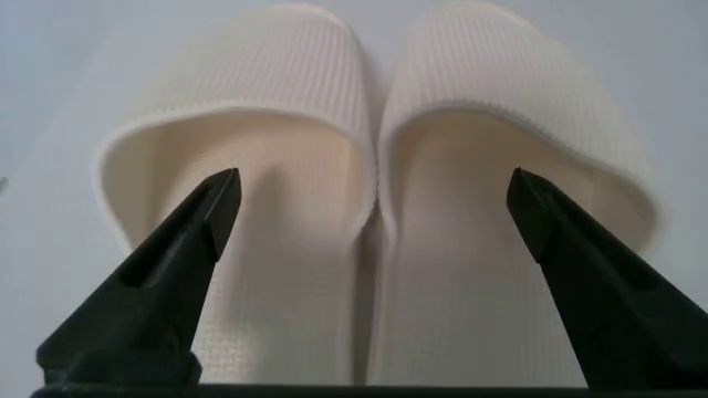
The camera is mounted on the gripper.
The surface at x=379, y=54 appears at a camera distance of 0.20 meters.
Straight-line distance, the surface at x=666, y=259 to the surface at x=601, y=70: 0.11 meters.
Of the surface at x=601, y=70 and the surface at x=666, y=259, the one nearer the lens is the surface at x=666, y=259.
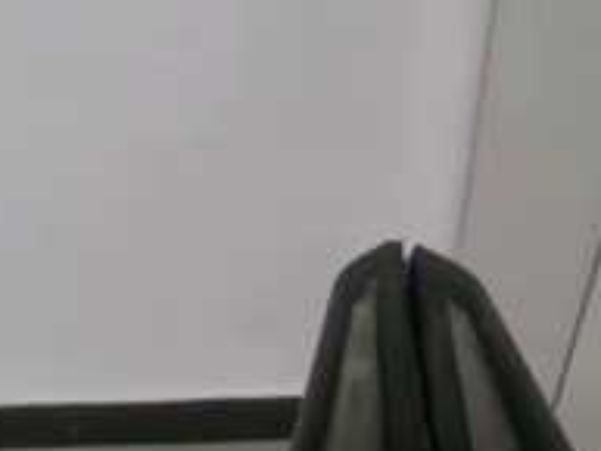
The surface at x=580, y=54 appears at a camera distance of 0.50 meters.
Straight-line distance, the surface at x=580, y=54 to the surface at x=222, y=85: 0.29 meters.
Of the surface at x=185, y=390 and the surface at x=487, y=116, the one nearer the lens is the surface at x=487, y=116.
